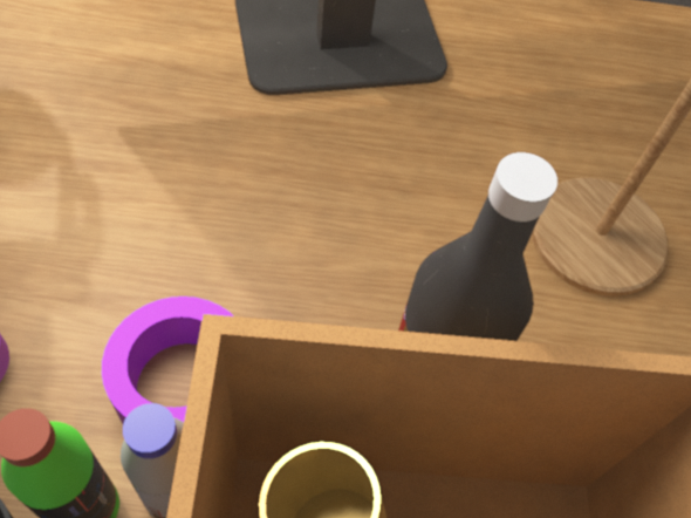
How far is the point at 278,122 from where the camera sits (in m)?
0.77

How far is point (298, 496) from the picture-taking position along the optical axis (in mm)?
468

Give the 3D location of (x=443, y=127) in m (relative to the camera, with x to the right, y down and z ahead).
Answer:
(0.103, -0.139, 0.789)

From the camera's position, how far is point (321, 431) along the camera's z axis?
51.6 centimetres

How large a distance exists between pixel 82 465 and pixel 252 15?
1.824ft

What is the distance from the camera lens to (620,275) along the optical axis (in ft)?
2.26

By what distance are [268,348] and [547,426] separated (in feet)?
0.65

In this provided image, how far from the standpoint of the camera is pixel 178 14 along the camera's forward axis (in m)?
0.85

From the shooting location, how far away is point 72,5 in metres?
0.84

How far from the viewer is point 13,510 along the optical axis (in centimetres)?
54.9

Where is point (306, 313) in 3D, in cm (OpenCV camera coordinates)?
(-3.4, 4.8, 65.7)

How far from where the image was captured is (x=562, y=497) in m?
0.58

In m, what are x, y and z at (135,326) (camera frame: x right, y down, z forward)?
(-0.164, 0.053, 0.584)

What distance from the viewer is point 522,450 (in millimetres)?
526
